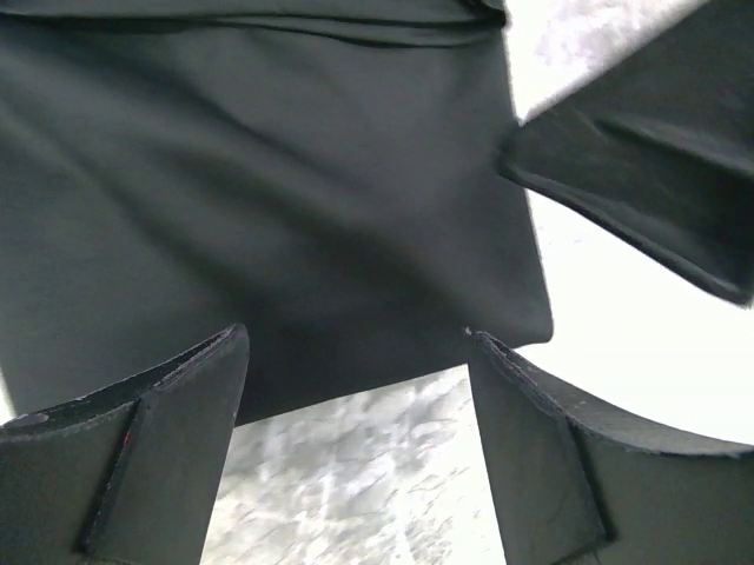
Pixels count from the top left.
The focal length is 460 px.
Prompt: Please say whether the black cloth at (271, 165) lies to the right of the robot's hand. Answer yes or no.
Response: No

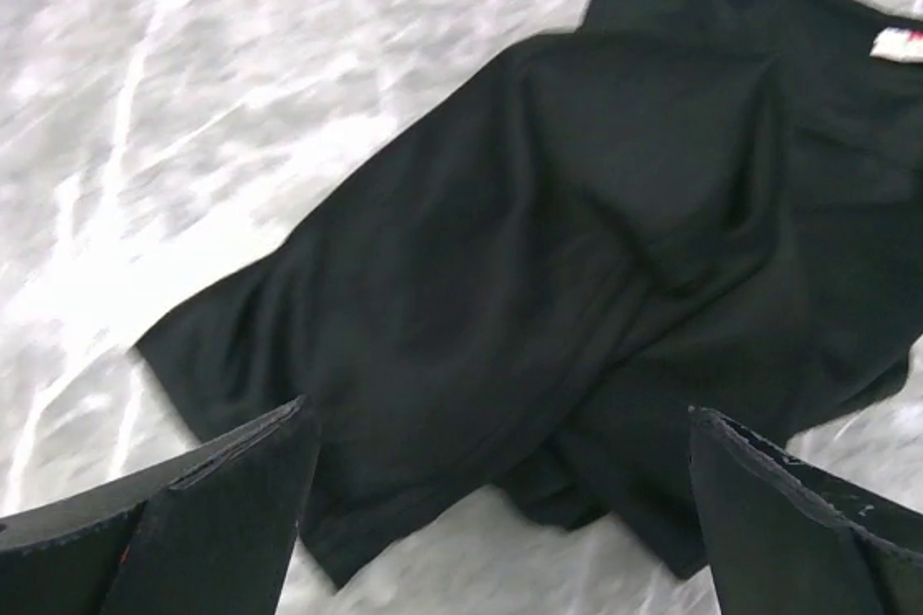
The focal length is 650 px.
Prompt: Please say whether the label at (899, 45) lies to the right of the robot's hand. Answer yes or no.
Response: Yes

